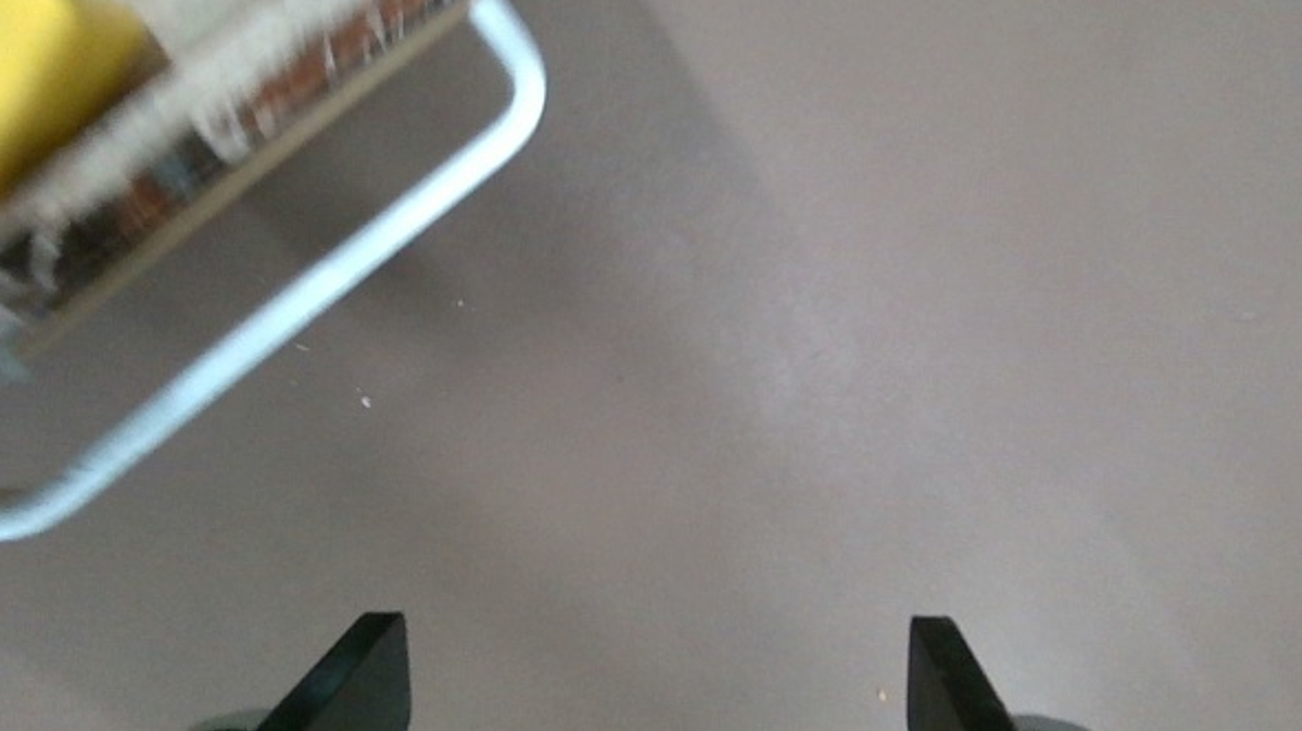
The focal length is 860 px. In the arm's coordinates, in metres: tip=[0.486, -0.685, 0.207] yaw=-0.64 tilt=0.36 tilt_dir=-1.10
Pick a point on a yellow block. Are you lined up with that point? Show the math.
Yellow block: at (71, 45)
Where the gripper would land: (524, 391)
Offset right in the picture ≈ -0.090 m
Offset up in the picture ≈ 0.120 m
Picture right, in the arm's axes = (cos(yaw), sin(yaw)) = (cos(-0.64), sin(-0.64)) = (0.802, -0.597)
Picture up, in the arm's axes = (-sin(yaw), cos(yaw)) = (0.597, 0.802)
Move = offset right · picture right + offset up · picture up = -0.090 · (0.802, -0.597) + 0.120 · (0.597, 0.802) = (-0.001, 0.150) m
New position = tip + move = (0.486, -0.685) + (-0.001, 0.150) = (0.485, -0.535) m
Length of the move = √((-0.001)² + 0.150²) = 0.150 m
Lined up (within 0.02 m)? 0.150 ≥ 0.02, so no
